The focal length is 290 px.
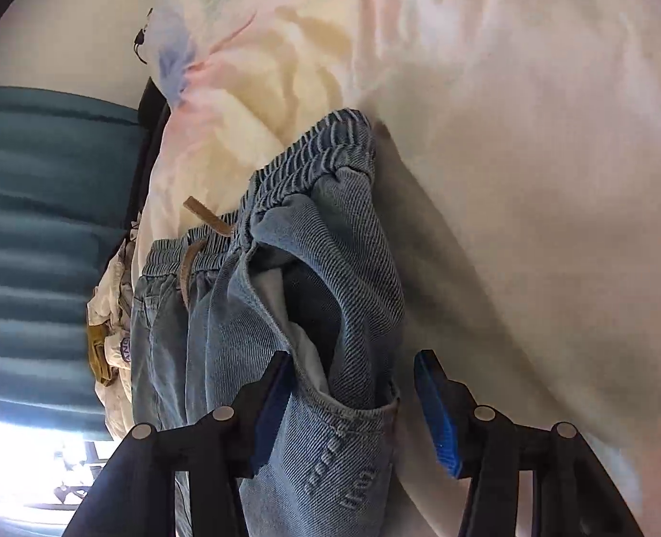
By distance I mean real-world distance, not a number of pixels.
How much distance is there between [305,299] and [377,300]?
35 millimetres

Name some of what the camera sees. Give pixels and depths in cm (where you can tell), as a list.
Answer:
- bed cover (536, 150): 7.8 cm
- tan drawstring (208, 216)

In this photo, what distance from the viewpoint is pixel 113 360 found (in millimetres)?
775

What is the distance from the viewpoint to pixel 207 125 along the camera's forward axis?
311mm

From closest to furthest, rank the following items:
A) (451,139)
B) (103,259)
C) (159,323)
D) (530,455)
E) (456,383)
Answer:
(530,455), (456,383), (451,139), (159,323), (103,259)

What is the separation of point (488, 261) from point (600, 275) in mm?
42

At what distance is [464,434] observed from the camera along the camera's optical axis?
6.3cm

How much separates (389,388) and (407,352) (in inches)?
0.81

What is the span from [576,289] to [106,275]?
114.9 centimetres

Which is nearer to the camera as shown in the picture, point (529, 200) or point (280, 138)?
point (529, 200)

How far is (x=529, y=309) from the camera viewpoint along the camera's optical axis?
0.08m

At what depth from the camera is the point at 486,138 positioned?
9.3 centimetres

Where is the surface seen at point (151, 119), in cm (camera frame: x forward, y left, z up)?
(118.7, 95.5, 79.1)

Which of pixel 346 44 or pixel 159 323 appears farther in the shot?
pixel 159 323

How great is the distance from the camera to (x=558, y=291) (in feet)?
0.24

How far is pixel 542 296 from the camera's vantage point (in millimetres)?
79

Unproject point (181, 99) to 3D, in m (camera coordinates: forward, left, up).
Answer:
(0.437, 0.288, 0.322)

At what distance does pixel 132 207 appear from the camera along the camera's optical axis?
124.8 centimetres
